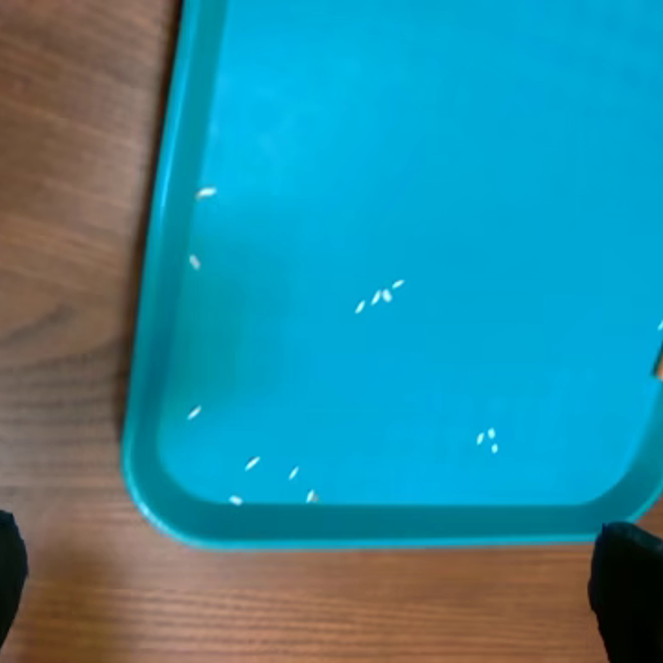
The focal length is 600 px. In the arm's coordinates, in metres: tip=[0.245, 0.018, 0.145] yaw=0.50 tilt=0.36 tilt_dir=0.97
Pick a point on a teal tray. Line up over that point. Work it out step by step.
Teal tray: at (468, 148)
Spot straight below the gripper: (182, 312)
Error right in the image ≈ 0.123 m
Error up in the image ≈ 0.063 m
Image right, in the arm's axes = (cos(yaw), sin(yaw)) = (cos(0.50), sin(0.50)) = (0.878, 0.479)
Image up, in the arm's axes = (-sin(yaw), cos(yaw)) = (-0.479, 0.878)
Move = error right × image right + error up × image up = 0.123 × (0.878, 0.479) + 0.063 × (-0.479, 0.878) = (0.078, 0.114) m
Goal = tip + move = (0.245, 0.018) + (0.078, 0.114) = (0.323, 0.132) m
Length of the move = √(0.078² + 0.114²) = 0.138 m
Lined up to begin with (within 0.02 m)? 0.138 ≥ 0.02, so no
